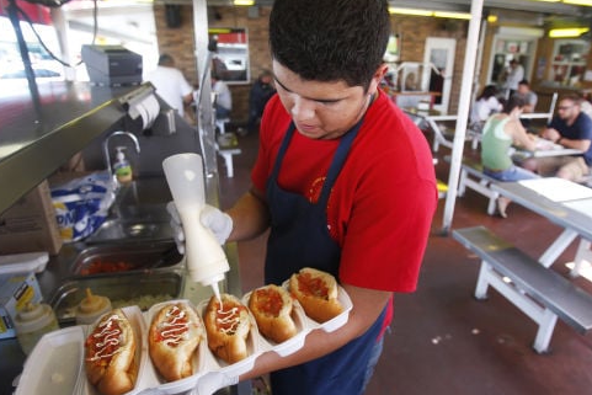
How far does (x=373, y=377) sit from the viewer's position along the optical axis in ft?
7.97

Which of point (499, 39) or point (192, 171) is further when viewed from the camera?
point (499, 39)

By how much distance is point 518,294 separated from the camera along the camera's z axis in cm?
277

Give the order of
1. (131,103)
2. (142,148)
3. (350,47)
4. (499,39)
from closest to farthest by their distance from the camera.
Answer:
1. (350,47)
2. (131,103)
3. (142,148)
4. (499,39)

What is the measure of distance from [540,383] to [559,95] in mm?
11784

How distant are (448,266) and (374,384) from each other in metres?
1.77

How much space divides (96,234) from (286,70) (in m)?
1.85

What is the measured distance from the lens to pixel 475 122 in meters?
7.58

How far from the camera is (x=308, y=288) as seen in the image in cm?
95

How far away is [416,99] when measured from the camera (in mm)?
9950

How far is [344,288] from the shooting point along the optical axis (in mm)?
995

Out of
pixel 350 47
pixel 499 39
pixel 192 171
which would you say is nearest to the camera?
pixel 350 47

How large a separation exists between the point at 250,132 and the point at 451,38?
7.05m

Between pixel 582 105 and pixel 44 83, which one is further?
pixel 582 105

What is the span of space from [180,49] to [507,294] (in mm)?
9461

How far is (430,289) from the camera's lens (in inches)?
130

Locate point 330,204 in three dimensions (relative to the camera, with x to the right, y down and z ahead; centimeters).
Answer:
(11, 2, 110)

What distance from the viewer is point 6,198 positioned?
596mm

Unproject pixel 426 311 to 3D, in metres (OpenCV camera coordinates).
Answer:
(1.12, 0.98, 3.02)

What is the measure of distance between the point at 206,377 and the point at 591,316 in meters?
2.50

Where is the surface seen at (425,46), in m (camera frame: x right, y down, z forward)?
(4.02, -4.68, 11.17)

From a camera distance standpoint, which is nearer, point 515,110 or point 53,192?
point 53,192

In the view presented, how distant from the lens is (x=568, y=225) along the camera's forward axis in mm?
2496
